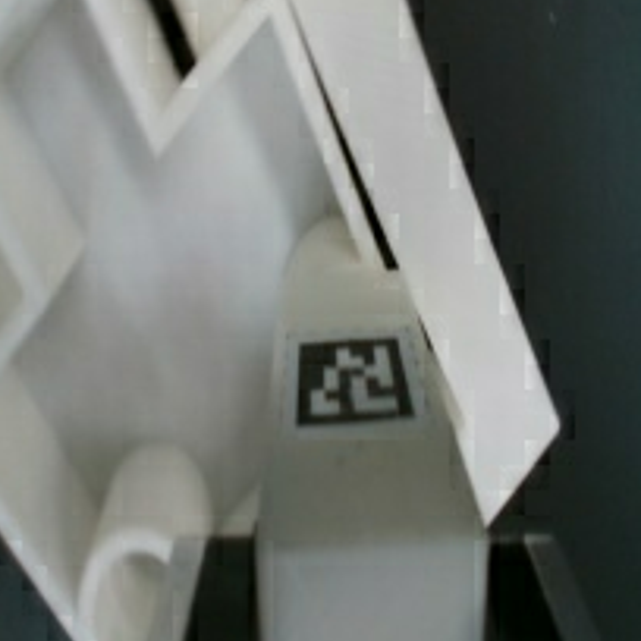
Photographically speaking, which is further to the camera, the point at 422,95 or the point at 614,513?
the point at 614,513

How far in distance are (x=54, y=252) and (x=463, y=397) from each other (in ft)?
0.355

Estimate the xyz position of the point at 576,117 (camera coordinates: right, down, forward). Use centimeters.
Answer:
(7.8, -3.5, 15.0)

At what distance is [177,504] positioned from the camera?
142mm

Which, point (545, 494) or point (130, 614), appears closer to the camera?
point (130, 614)

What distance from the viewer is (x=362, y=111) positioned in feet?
0.374

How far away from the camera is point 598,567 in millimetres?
188

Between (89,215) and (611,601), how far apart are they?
7.90 inches

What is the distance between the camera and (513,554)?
3.22 inches

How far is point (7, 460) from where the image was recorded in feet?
0.452

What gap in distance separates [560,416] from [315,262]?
4.26 inches

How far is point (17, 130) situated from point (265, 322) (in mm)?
70

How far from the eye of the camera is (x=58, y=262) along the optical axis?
128mm

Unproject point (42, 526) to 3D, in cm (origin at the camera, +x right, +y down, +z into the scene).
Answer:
(-7.6, 3.2, 13.9)

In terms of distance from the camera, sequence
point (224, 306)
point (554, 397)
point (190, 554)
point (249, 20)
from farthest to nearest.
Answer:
1. point (554, 397)
2. point (224, 306)
3. point (249, 20)
4. point (190, 554)

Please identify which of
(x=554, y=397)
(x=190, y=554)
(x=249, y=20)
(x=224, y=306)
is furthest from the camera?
(x=554, y=397)

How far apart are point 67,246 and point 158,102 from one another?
40 mm

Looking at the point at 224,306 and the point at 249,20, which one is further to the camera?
the point at 224,306

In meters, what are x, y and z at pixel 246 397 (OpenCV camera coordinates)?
(-0.023, 0.013, 0.154)

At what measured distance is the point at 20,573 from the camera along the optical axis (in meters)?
0.165

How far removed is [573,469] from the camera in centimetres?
17.7

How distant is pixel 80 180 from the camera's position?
0.448 ft

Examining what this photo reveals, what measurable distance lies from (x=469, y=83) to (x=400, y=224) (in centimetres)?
4.3
